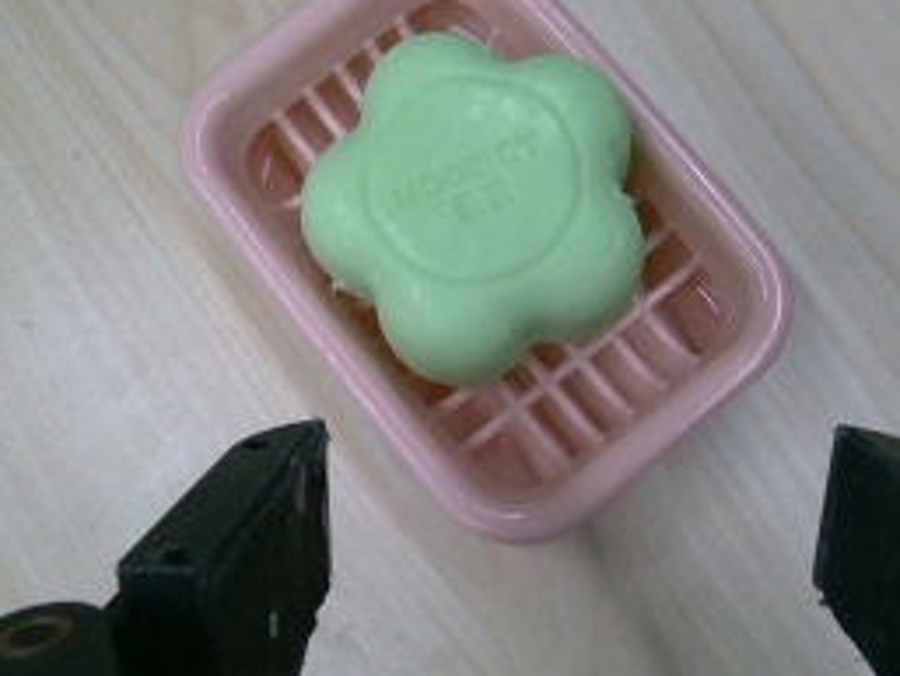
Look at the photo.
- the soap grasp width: 2 inches
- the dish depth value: 6 inches
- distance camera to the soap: 5 inches
